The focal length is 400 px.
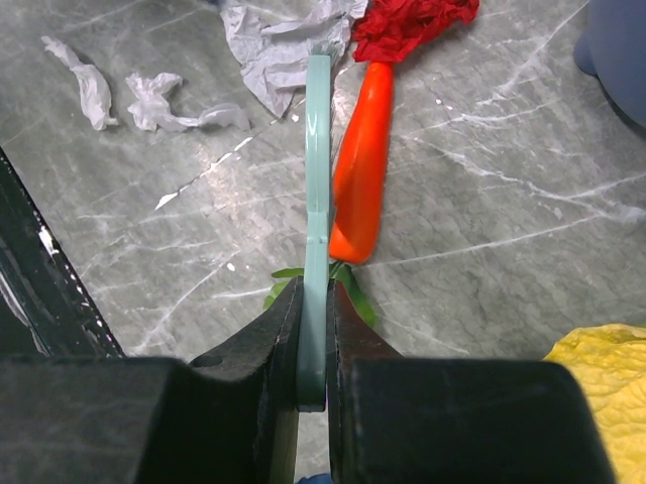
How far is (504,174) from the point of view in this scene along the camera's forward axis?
320mm

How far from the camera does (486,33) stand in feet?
1.055

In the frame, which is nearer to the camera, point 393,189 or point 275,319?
point 275,319

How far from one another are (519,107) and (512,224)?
0.095 m

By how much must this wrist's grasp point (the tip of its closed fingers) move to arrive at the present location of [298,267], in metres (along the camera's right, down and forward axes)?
(-0.020, 0.004, 0.168)

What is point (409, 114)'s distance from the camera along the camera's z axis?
0.331 m

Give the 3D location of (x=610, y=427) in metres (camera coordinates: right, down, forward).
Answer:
(0.115, 0.077, 0.161)

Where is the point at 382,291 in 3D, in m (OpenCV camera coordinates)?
(0.043, 0.044, 0.335)

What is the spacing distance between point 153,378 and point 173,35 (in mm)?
404

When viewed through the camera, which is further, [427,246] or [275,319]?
[427,246]

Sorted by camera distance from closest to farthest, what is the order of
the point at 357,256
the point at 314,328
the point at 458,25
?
the point at 314,328
the point at 357,256
the point at 458,25

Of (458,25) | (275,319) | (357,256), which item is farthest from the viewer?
(458,25)

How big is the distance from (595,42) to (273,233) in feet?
0.925

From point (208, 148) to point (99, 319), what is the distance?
19.1cm

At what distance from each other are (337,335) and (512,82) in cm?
30.9

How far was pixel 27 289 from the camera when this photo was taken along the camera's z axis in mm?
379

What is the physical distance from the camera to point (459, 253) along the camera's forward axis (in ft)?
1.068

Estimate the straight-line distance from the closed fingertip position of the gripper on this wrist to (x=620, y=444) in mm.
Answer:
137

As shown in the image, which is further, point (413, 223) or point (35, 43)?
point (35, 43)

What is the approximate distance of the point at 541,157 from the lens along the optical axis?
0.316m

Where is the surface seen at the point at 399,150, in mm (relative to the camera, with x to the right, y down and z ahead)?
(57, -75, 332)

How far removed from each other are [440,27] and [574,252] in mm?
206

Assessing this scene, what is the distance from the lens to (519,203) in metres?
0.319

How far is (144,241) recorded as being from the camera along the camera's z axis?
0.364m

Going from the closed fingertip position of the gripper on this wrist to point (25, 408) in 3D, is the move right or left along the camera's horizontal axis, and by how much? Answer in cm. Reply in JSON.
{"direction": "left", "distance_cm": 1.8}

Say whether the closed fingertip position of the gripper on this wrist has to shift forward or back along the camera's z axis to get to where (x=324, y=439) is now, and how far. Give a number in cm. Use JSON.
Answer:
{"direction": "back", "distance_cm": 9.3}

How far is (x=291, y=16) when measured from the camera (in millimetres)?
344
